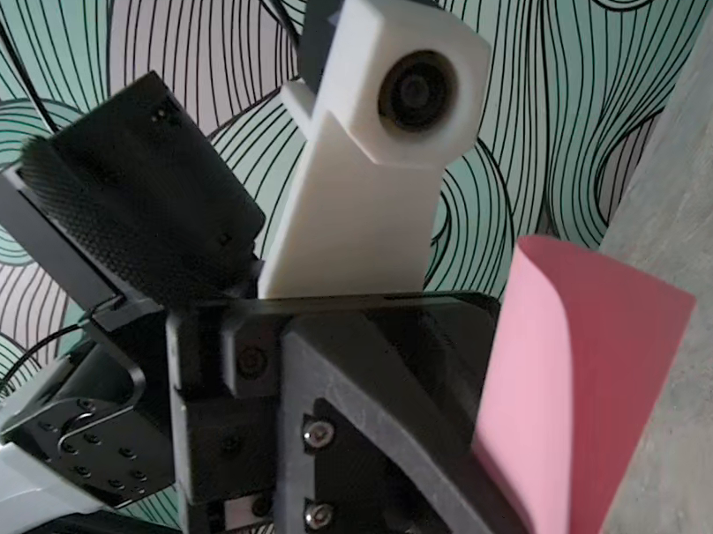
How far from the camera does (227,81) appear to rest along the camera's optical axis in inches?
24.97

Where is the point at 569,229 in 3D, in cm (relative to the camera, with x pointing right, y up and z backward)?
(23.5, 4.0, -62.8)

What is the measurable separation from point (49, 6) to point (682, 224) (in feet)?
1.883

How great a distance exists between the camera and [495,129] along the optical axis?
0.613 meters

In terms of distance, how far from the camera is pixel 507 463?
10.4cm

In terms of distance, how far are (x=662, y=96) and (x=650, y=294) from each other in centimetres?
57.3

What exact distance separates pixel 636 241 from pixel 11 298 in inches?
25.11

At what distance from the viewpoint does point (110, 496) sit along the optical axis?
0.284 m

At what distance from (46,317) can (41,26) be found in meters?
0.267

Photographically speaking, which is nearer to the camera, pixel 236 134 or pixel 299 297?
pixel 299 297

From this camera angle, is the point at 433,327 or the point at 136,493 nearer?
the point at 433,327

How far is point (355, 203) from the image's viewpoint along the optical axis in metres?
0.169

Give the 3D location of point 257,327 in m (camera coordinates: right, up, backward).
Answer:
(-0.023, -0.015, -0.158)

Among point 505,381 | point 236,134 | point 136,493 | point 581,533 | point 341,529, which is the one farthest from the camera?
point 236,134

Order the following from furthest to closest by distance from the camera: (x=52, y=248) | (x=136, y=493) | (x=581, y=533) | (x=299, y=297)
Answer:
(x=136, y=493)
(x=52, y=248)
(x=299, y=297)
(x=581, y=533)

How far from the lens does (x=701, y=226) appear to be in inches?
14.77

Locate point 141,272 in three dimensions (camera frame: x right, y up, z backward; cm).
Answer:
(-6.9, -0.4, -22.8)

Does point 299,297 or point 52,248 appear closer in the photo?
point 299,297

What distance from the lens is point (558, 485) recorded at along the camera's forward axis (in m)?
0.090

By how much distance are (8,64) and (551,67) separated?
50.1cm

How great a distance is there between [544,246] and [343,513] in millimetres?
88

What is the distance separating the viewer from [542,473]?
0.094 metres

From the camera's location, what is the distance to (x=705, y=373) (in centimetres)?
30.9
